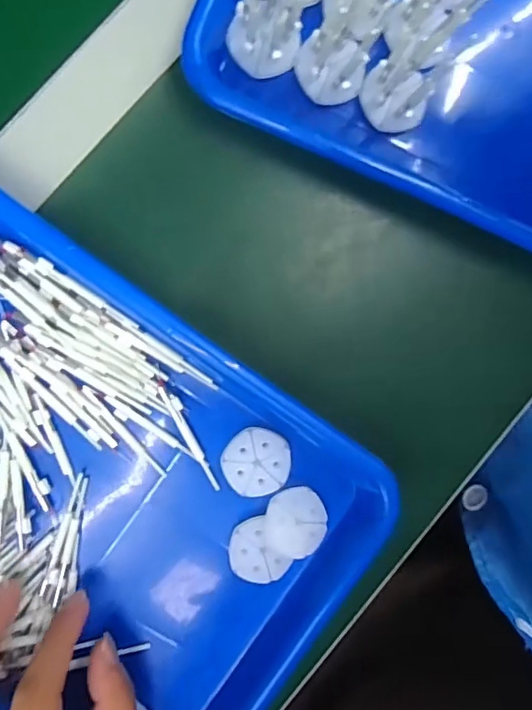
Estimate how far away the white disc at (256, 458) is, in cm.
30.6
